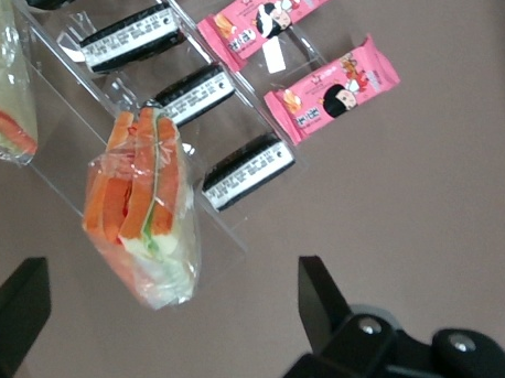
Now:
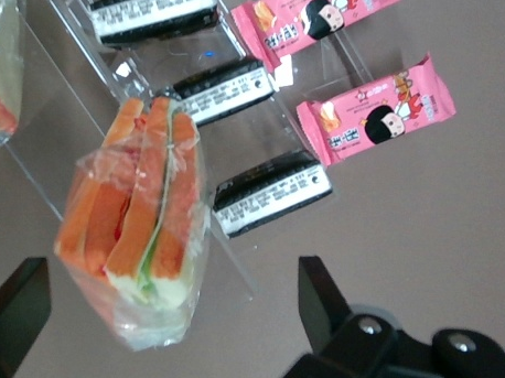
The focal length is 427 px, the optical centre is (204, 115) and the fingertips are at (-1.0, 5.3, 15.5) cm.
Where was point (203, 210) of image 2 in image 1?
[186, 190]
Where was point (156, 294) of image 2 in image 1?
[158, 250]
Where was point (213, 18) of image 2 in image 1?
[178, 37]
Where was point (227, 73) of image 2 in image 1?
[196, 80]
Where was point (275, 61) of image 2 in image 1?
[239, 61]
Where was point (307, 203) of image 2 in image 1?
[276, 174]
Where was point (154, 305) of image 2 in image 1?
[160, 260]
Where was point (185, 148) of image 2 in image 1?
[169, 144]
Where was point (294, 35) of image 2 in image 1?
[252, 38]
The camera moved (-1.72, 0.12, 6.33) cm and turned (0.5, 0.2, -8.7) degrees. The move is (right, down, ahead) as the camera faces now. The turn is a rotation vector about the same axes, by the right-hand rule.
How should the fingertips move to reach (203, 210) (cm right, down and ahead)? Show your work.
Match in image 1: (186, 190)
Lens distortion: small
With the camera's turn undone = (186, 190) rotated by (-0.5, -0.2, 8.7) degrees = (173, 190)
Disparity in x = 173 - 203 = -30 px
Pixels from centre = 173 - 204 = -31 px
Depth = (focal length · move right - pixels from centre · move ahead) / disparity = (427 · (-1.72) - (-31) · 6.33) / (-30) = (-734.44 - (-196.23)) / (-30) = -538.21 / (-30) = 17.9 cm
Right of the camera = (x - centre x) · depth / focal length = (203 - 204) · 17.9 / 427 = 0.0 cm
Down from the camera = (y - centre y) · depth / focal length = (210 - 115) · 17.9 / 427 = 4.0 cm
From the fingertips = (right, down, depth) - fingertips = (0.0, 4.0, 17.9) - (-1.0, 5.3, 15.5) = (1.0, -1.3, 2.4) cm
Between the fingers? no
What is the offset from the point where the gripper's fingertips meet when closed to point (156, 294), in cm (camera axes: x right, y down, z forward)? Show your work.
Match in image 1: (158, 250)
Lens distortion: small
With the camera's turn undone = (158, 250) rotated by (-0.5, -0.2, 8.7) degrees = (136, 245)
Disparity in y = 245 - 294 = -49 px
Pixels from centre = 245 - 115 = 130 px
Depth = (focal length · move down - pixels from centre · move ahead) / disparity = (427 · 0.12 - 130 · 6.33) / (-49) = (51.24 - 822.9) / (-49) = -771.66 / (-49) = 15.7 cm
Right of the camera = (x - centre x) · depth / focal length = (156 - 204) · 15.7 / 427 = -1.8 cm
Down from the camera = (y - centre y) · depth / focal length = (294 - 115) · 15.7 / 427 = 6.6 cm
From the fingertips = (right, down, depth) - fingertips = (-1.8, 6.6, 15.7) - (-1.0, 5.3, 15.5) = (-0.8, 1.3, 0.2) cm
Between the fingers? maybe
